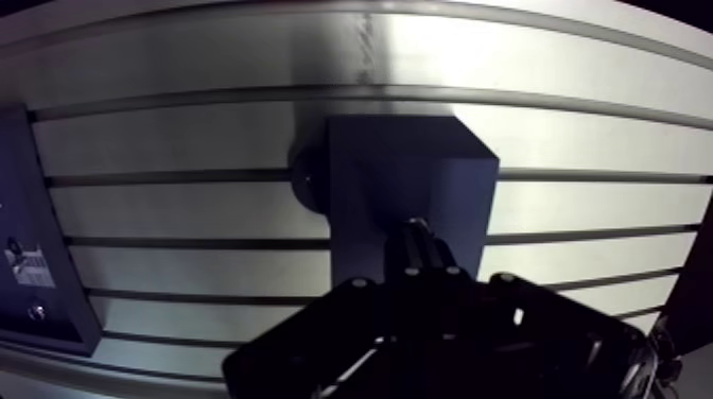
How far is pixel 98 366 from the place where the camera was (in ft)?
1.087

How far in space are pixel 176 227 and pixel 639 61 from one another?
337 millimetres

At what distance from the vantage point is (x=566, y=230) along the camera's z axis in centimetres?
26.9

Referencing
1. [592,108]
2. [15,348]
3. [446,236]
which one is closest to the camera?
[446,236]

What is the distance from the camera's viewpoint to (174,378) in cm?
33.7

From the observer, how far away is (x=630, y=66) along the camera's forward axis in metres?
0.212

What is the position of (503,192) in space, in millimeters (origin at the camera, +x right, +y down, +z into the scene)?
(107, -7, 254)

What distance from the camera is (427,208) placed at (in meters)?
0.178

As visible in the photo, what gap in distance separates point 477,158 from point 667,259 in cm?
28.6

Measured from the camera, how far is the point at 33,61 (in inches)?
7.80

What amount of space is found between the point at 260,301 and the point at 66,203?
16.5 centimetres

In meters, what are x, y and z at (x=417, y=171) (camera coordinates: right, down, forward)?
(0.032, -0.014, 0.170)

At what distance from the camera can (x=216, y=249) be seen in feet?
0.880

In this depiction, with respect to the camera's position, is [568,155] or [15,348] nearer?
[568,155]

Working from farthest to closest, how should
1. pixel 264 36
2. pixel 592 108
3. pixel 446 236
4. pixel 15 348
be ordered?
pixel 15 348 → pixel 592 108 → pixel 264 36 → pixel 446 236

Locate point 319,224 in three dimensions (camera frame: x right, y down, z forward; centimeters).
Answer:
(-1.4, 1.3, 26.0)

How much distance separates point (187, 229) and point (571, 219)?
0.272 m

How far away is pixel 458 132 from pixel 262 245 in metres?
0.149

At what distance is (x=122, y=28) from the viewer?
0.648 ft

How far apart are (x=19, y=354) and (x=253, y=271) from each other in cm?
33.4

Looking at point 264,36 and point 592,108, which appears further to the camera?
point 592,108

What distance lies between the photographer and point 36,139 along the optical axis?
0.224 m

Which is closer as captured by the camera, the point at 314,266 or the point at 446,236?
the point at 446,236
